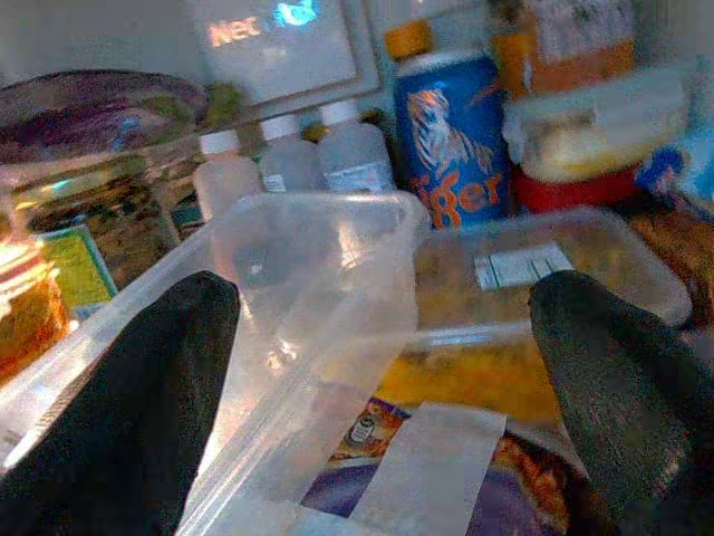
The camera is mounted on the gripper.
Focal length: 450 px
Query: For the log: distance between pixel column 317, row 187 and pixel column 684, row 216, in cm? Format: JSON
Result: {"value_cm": 20}
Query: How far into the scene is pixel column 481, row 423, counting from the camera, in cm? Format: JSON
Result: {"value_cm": 16}
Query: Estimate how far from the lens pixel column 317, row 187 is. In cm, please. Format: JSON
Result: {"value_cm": 30}
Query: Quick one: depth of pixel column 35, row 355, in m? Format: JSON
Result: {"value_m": 0.22}
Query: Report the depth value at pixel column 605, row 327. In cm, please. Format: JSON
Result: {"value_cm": 7}
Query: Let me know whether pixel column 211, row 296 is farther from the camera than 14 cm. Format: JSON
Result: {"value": false}
